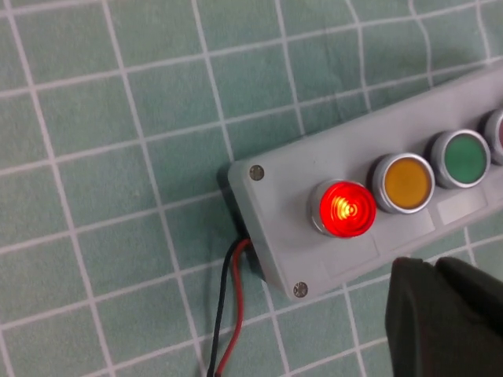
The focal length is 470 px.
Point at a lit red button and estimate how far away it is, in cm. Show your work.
Pixel: (346, 209)
Edge pixels: (310, 209), (375, 209)
Apparent size = 375 - 310 = 65 px
Real size ≈ 2.8 cm
Depth = focal length · real size / apparent size = 470 · 2.8 / 65 = 20.2 cm
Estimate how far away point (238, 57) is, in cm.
27.7
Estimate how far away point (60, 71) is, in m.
0.255
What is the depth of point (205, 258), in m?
0.271
